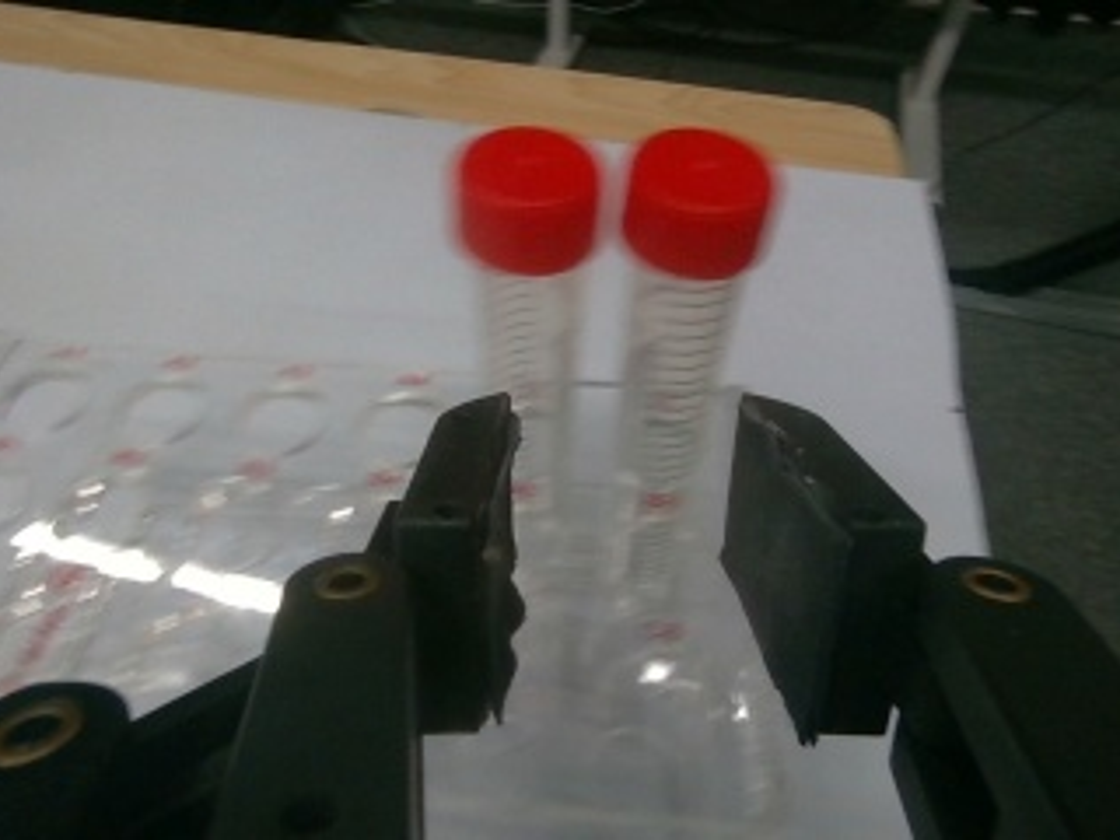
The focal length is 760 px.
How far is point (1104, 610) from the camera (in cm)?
86.4
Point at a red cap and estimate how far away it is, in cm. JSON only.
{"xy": [701, 187], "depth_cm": 9.6}
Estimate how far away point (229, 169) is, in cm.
31.6
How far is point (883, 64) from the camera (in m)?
1.628
